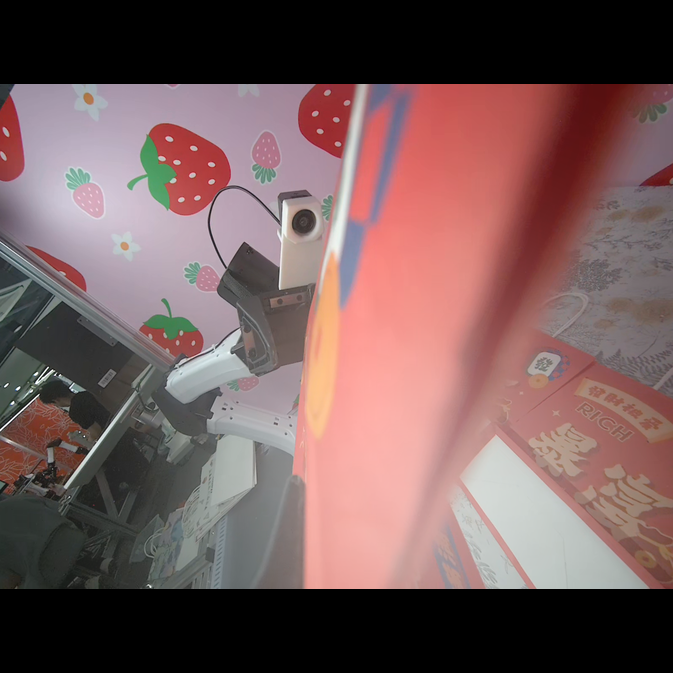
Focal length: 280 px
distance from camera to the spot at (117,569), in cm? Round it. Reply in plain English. 6 cm, roughly.
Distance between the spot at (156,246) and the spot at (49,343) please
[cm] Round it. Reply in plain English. About 40 cm, straight-line.
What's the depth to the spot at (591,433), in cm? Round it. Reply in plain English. It's about 42 cm away.
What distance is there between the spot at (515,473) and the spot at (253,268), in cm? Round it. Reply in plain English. Approximately 45 cm.
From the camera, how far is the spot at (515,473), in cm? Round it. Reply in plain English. Maybe 43 cm.
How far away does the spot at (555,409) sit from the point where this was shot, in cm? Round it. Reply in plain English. I'd say 47 cm.
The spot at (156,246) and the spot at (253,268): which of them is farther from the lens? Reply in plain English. That would be the spot at (156,246).
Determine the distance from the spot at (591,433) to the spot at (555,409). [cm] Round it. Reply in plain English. Somewhere around 5 cm.
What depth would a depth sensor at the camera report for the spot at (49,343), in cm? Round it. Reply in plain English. 67 cm.
